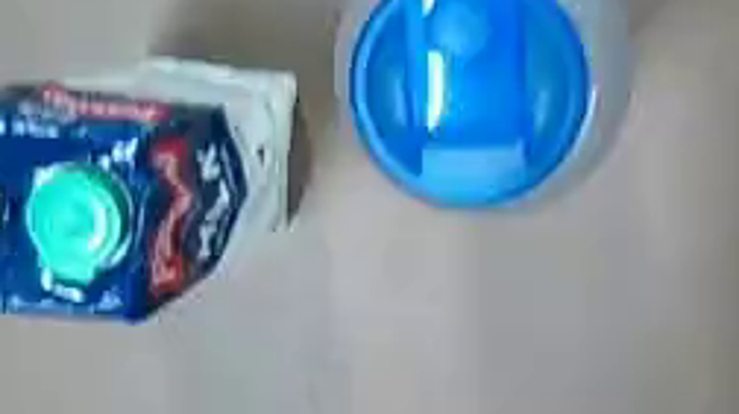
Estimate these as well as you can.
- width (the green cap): 3.4 cm
